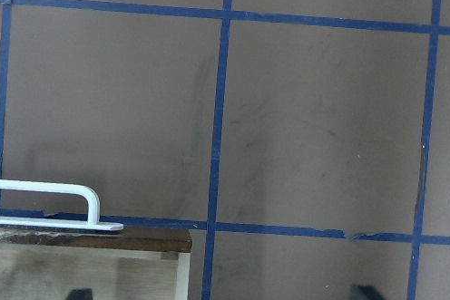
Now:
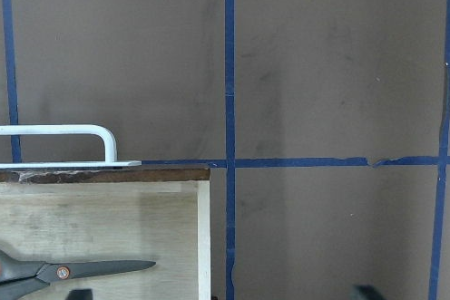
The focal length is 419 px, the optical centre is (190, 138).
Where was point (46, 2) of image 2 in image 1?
[44, 53]
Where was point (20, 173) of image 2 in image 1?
[0, 230]
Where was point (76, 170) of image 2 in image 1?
[58, 232]
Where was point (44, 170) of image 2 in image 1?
[25, 229]
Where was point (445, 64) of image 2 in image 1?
[422, 147]
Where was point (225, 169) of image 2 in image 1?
[205, 232]
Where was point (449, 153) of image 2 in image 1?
[423, 232]
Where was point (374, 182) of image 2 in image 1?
[350, 256]
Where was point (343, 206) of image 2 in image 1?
[319, 277]
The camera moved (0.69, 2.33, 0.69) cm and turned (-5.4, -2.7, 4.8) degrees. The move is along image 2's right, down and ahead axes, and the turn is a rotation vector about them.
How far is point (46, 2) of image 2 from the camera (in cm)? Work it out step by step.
In image 1: (44, 53)
Lens distortion: small
Without the rotation = (44, 53) rotated by (5.4, 2.7, -4.8) degrees = (55, 25)
Parallax in y = 25 − 2 = 23 px
Pixels from centre = 25 − 138 = -113 px
Depth = (focal length × move down − pixels from centre × move ahead) ÷ parallax = (419 × 2.33 − (-113) × 0.69) ÷ 23 = (976.27 − (-77.97)) ÷ 23 = 1054.24 ÷ 23 = 45.8 cm
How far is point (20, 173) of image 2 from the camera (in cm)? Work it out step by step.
In image 1: (0, 230)
Lens distortion: small
Without the rotation = (0, 230) rotated by (5.4, 2.7, -4.8) degrees = (33, 202)
Parallax in y = 202 − 173 = 29 px
Pixels from centre = 202 − 138 = 64 px
Depth = (focal length × move down − pixels from centre × move ahead) ÷ parallax = (419 × 2.33 − 64 × 0.69) ÷ 29 = (976.27 − 44.16) ÷ 29 = 932.11 ÷ 29 = 32.1 cm
